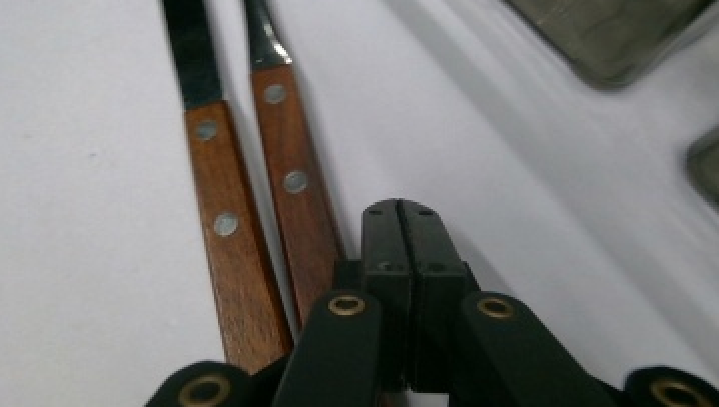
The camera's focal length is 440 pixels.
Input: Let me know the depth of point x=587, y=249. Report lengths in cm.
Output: 11.1 centimetres.
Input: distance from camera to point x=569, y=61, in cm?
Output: 12.6 centimetres.
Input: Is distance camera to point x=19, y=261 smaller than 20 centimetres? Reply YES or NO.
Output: YES.
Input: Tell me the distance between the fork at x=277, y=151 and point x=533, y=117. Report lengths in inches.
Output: 2.8 inches.
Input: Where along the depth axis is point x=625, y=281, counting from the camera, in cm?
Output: 10.7 centimetres.
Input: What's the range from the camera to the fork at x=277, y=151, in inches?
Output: 4.5 inches.
